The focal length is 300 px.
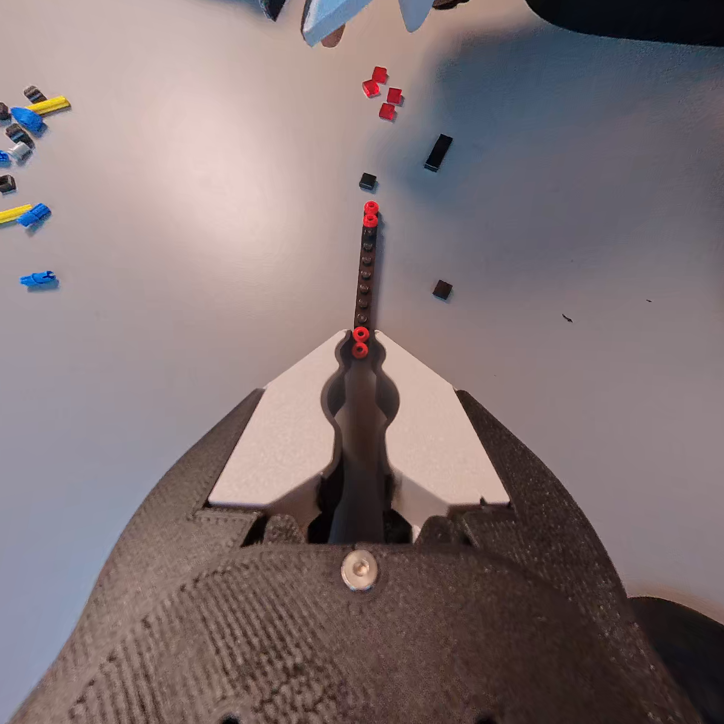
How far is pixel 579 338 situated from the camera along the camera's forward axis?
156 millimetres

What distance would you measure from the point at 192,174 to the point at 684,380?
286 mm

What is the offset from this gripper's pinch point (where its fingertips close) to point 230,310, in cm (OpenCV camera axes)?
(-6.9, -1.3, 0.6)

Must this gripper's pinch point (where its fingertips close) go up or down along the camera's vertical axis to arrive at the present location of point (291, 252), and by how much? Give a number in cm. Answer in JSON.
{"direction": "up", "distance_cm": 4.5}

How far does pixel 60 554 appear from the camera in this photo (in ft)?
0.436

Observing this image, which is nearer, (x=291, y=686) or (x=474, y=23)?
(x=291, y=686)

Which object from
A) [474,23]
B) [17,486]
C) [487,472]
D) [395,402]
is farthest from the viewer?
[474,23]

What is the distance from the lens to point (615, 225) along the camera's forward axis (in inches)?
6.70

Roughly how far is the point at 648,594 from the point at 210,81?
0.358 meters

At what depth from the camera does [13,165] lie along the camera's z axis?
0.580 ft

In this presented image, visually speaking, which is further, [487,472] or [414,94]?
[414,94]

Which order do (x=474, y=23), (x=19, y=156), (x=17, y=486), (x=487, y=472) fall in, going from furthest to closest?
1. (x=474, y=23)
2. (x=19, y=156)
3. (x=17, y=486)
4. (x=487, y=472)

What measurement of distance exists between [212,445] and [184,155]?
18.8 cm

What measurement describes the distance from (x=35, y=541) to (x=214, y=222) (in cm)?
17.3

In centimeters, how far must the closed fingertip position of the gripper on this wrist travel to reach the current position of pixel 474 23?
23.0

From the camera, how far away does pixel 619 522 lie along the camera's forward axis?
0.137m

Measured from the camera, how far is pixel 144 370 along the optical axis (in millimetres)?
152

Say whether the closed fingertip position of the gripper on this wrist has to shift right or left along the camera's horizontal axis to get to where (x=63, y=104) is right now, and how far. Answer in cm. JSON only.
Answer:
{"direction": "left", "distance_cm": 18.1}

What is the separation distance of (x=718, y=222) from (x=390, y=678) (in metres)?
0.265

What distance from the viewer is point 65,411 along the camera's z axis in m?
0.147

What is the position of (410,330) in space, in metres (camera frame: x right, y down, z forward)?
(0.025, -0.016, 0.157)

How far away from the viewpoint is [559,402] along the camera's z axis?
0.489 feet

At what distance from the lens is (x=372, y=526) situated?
5.37 inches

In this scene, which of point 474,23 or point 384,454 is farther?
point 474,23

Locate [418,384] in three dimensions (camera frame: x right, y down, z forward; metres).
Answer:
(0.018, 0.007, 0.098)

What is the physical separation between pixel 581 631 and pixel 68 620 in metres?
0.189

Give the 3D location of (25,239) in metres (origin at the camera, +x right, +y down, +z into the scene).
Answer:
(-0.184, -0.067, 0.167)
